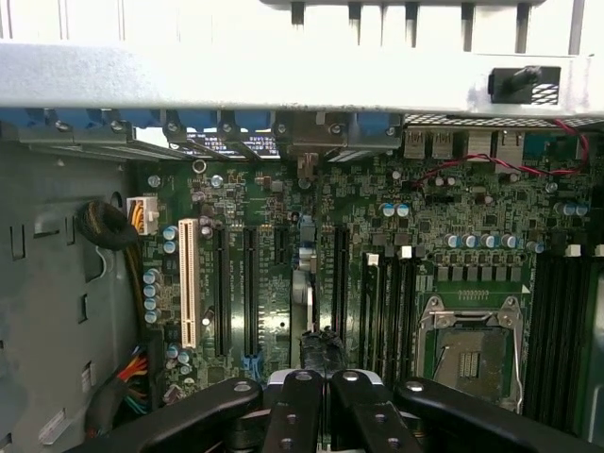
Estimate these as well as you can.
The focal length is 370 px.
Which one is closer up, point (480, 68) or point (591, 360)? Tell me briefly.
It looks like point (480, 68) is nearer.
which is deeper point (364, 131) or point (134, 376)
Tell me briefly.
Looks like point (134, 376).
What's the camera's distance to point (399, 330)? Tell me briefly.
Around 26.2cm.
